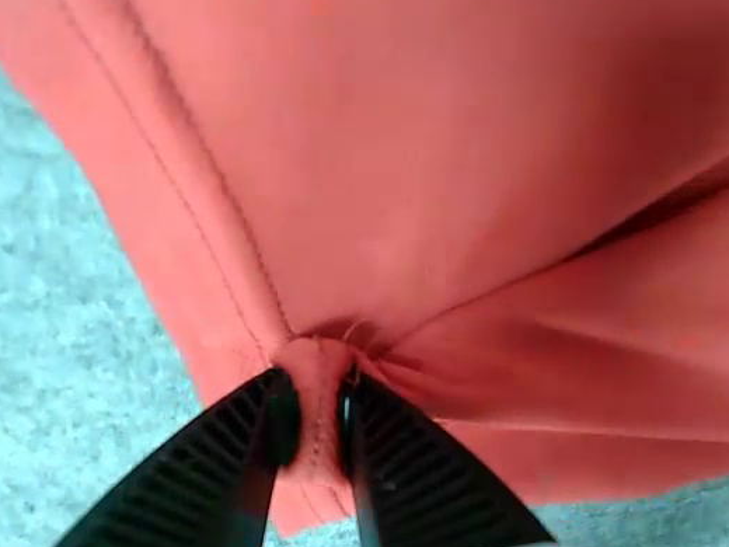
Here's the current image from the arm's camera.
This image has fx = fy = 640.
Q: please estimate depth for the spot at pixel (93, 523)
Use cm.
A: Around 8.3 cm
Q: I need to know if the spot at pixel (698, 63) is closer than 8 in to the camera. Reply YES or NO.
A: YES
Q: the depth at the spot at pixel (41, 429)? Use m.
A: Around 0.145 m
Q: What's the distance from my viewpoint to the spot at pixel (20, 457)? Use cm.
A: Around 15.0 cm
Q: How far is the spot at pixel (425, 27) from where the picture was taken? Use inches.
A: Around 3.8 in
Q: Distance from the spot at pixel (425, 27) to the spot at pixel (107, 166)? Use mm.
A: Around 57 mm
